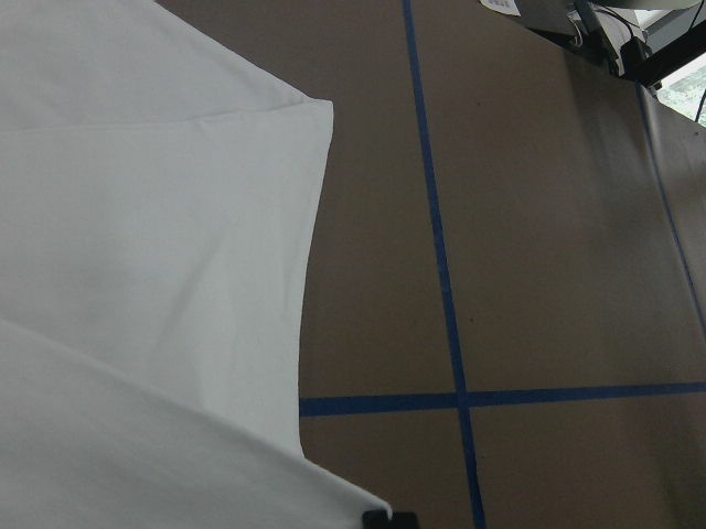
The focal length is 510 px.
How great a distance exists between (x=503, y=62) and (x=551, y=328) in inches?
10.98

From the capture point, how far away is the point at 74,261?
0.788ft

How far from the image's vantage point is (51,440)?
0.669 ft

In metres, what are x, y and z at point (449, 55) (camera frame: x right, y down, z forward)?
(0.088, -0.196, 0.473)

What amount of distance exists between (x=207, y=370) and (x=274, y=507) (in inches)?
3.01

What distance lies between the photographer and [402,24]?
1.471 feet

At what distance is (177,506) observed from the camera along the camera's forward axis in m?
0.210

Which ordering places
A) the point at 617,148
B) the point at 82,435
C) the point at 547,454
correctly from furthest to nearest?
the point at 617,148 → the point at 547,454 → the point at 82,435

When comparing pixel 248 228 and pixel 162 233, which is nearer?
pixel 162 233

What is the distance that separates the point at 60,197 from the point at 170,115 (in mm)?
80

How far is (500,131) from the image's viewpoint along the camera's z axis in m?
0.480

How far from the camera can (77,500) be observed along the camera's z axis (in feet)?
0.669

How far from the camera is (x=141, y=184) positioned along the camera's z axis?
270 mm

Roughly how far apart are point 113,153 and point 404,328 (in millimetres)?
202

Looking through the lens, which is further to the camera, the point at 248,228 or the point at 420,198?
the point at 420,198

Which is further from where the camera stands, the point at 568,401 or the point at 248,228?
the point at 568,401

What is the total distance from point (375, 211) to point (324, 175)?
4.4 centimetres

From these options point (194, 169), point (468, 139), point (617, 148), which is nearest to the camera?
point (194, 169)

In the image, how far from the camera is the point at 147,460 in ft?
0.687

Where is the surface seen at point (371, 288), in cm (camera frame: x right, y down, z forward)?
(1.2, 1.4, 33.6)

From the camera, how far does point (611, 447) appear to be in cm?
42.2

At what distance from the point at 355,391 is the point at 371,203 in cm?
13.2

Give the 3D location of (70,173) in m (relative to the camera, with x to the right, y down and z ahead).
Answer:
(-0.140, -0.046, 0.253)
